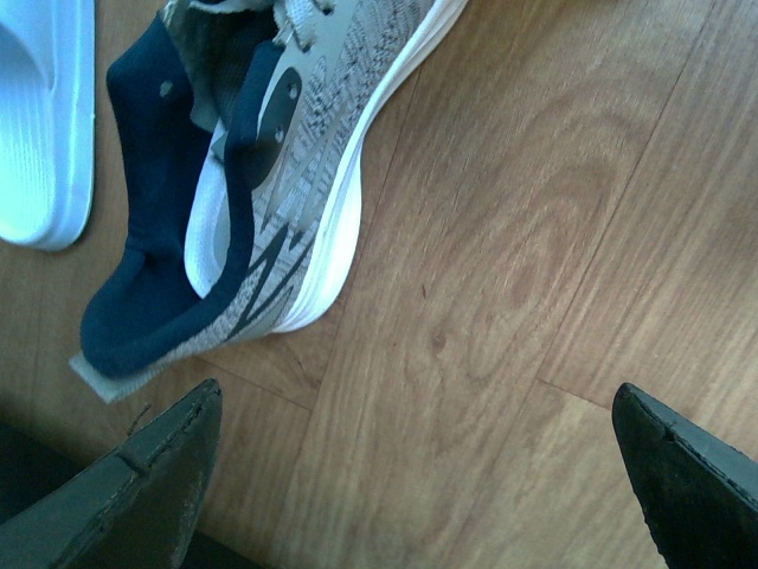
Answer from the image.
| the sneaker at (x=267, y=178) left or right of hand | left |
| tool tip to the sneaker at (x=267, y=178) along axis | 73 mm |
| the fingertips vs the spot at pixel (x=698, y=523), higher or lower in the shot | higher |
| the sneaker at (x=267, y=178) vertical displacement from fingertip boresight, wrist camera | 25 mm up |
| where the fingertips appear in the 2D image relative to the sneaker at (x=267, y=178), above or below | below |
